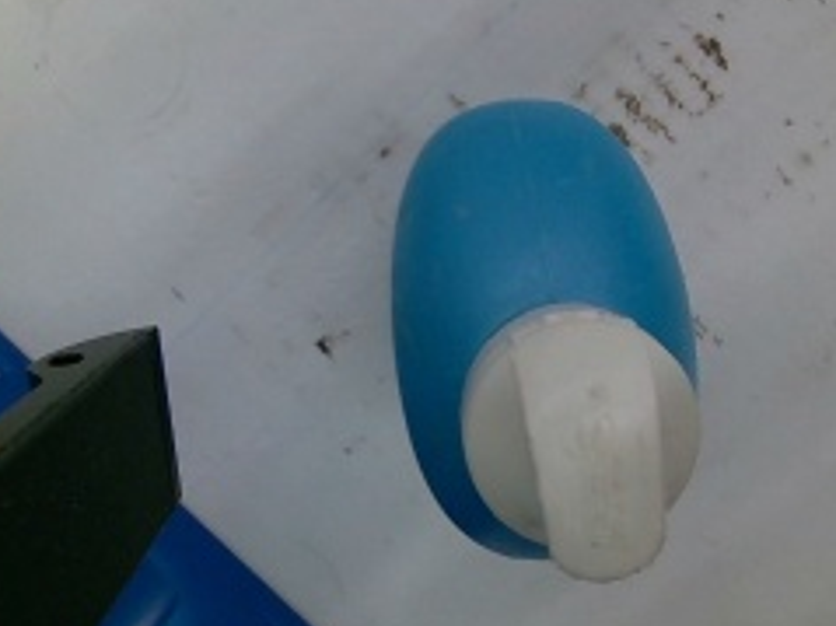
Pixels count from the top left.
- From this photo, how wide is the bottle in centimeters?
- 4.8 cm, roughly.
